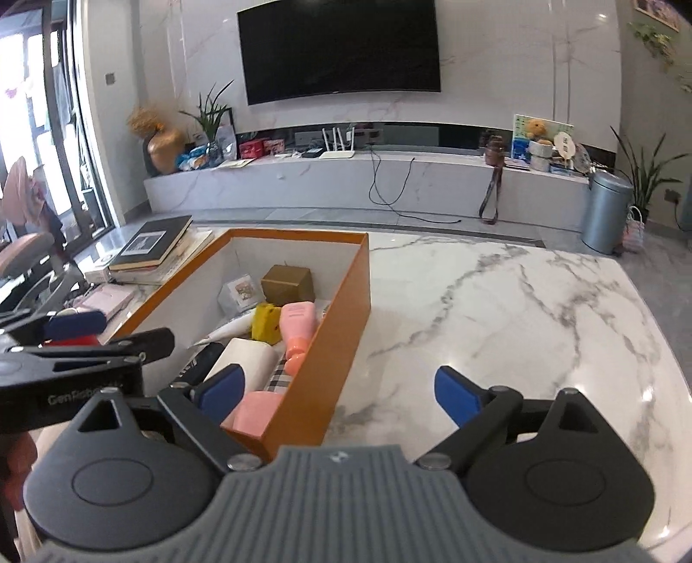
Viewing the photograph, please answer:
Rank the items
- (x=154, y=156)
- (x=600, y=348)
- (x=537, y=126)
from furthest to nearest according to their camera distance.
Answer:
(x=154, y=156) → (x=537, y=126) → (x=600, y=348)

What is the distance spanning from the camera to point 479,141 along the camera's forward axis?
63.90 inches

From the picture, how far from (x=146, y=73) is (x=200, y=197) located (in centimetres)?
123.5

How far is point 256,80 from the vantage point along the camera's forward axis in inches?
64.59

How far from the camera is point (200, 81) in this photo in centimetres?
176.0

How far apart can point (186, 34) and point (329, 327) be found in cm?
249.1

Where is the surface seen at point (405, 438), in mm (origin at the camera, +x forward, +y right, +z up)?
(288, 62, -141)

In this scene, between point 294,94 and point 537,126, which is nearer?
point 537,126

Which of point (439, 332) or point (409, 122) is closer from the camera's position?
point (439, 332)

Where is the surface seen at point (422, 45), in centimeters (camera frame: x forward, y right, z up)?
(129.4, 42.8, 129.3)

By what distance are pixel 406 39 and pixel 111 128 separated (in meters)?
2.194

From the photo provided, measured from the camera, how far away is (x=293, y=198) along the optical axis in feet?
6.195

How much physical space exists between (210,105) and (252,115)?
0.336 metres

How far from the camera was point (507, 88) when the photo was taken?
1.356 m

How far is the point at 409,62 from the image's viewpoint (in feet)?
4.516

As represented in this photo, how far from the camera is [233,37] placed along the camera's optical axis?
4.999 feet

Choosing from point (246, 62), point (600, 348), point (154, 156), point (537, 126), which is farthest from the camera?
point (154, 156)

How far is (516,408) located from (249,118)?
7.454 feet

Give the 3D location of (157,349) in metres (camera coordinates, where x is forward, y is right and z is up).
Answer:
(0.157, -0.101, -0.031)

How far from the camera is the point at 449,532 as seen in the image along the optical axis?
0.121ft

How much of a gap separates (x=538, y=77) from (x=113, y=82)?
9.674 feet

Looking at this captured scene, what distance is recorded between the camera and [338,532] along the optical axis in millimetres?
39

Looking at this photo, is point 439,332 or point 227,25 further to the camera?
point 227,25
